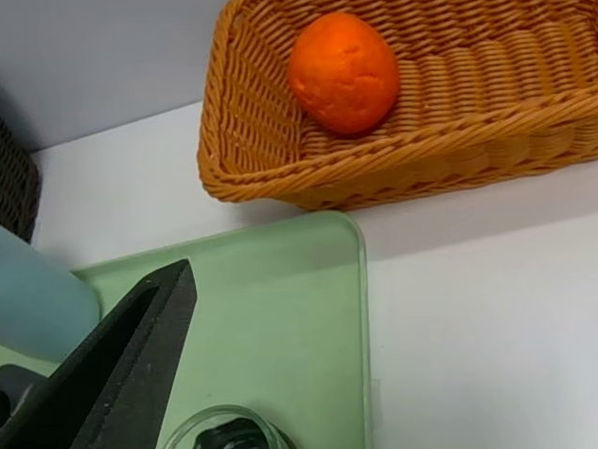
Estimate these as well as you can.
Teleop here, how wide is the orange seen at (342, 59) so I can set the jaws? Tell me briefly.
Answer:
I'd estimate 7.7 cm.
